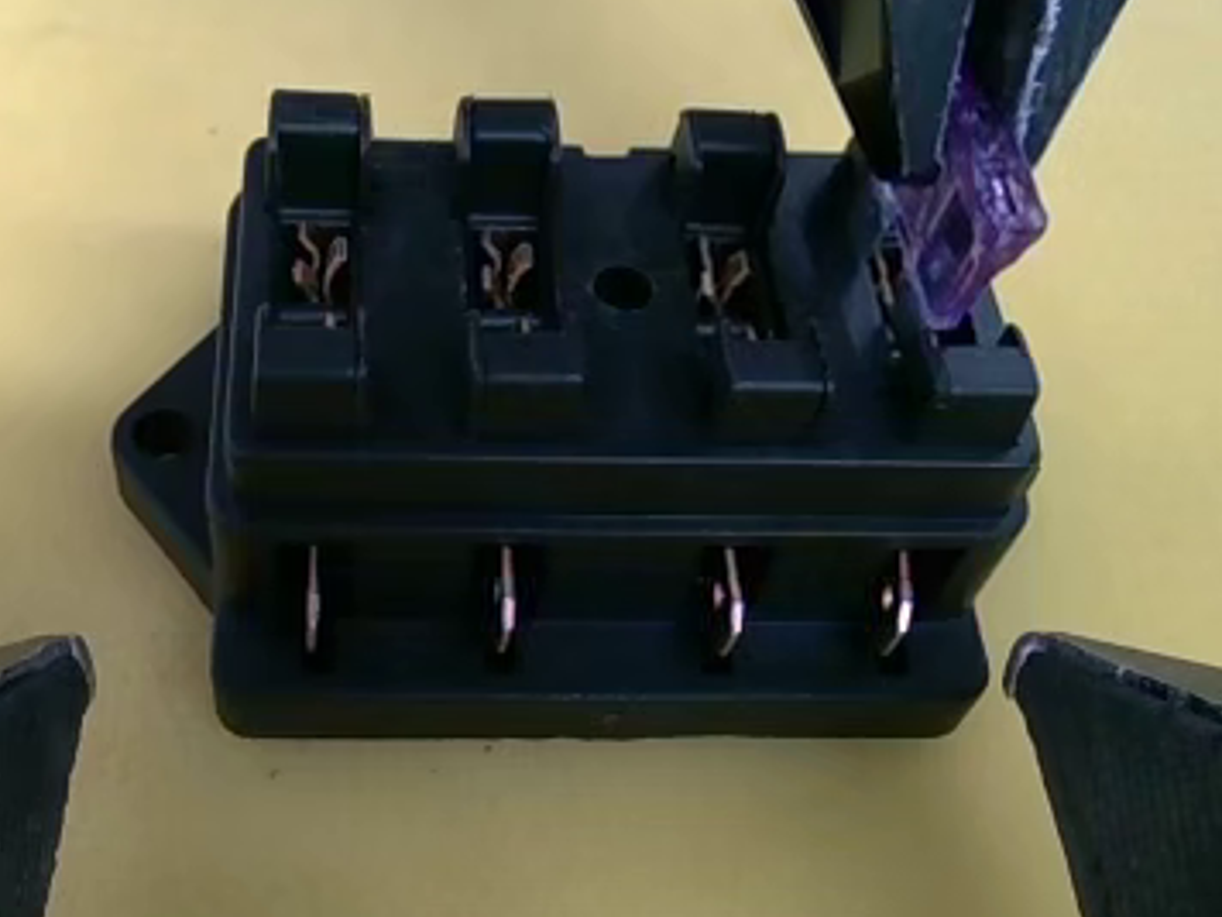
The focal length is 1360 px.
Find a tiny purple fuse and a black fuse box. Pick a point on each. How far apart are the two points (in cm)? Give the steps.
Tiny purple fuse: pixel (962, 224), depth ≈ 10.0 cm
Black fuse box: pixel (550, 441), depth ≈ 10.2 cm
Offset across the image ≈ 3.4 cm
Depth offset = 10.2 - 10.0 = 0.2 cm
Total distance = sqrt(offset across the image^2 + depth offset^2) = sqrt(3.4^2 + 0.2^2) = 3.4 cm
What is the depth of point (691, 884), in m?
0.11
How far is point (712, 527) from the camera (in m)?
0.11
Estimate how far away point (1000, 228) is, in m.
0.10
